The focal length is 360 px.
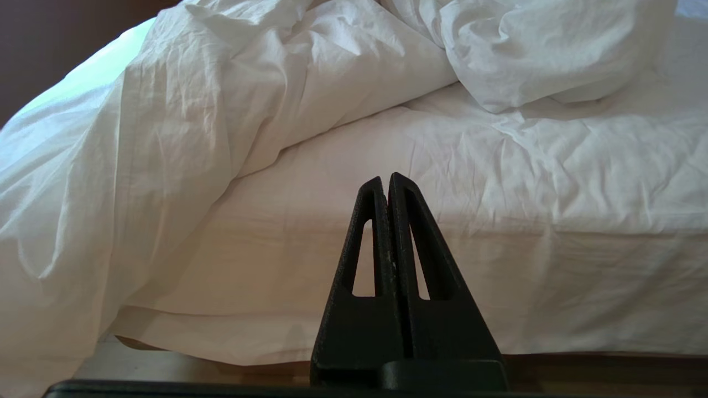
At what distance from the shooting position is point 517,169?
1.408 feet

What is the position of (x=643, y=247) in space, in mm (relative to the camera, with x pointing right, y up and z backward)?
(331, -50, -410)

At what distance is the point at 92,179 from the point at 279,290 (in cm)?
25.4

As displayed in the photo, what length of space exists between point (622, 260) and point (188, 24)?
0.535 m

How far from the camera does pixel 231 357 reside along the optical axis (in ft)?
1.752

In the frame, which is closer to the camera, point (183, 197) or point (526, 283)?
point (183, 197)

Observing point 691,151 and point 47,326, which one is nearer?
point 47,326

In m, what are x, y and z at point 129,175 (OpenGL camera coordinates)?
(-0.198, 0.025, -0.323)

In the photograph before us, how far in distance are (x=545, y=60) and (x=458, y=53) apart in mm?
110

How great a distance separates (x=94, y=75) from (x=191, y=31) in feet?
0.941

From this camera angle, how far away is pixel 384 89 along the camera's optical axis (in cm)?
46.5

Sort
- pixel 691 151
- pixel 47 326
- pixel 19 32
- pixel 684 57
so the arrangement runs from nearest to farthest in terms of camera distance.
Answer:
pixel 47 326 < pixel 691 151 < pixel 684 57 < pixel 19 32

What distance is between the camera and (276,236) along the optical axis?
1.421 feet

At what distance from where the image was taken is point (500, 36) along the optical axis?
482 millimetres

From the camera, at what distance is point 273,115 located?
394mm

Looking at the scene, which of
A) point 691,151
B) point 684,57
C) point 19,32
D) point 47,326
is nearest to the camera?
point 47,326

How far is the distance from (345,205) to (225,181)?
0.434ft

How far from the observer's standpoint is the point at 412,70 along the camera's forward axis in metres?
0.481

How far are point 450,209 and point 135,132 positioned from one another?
325 millimetres

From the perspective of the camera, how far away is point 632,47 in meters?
0.448

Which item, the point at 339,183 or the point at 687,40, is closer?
the point at 339,183

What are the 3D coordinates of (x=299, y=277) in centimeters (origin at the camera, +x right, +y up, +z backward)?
(-6.9, -9.6, -47.1)

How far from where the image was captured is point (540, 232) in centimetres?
40.9
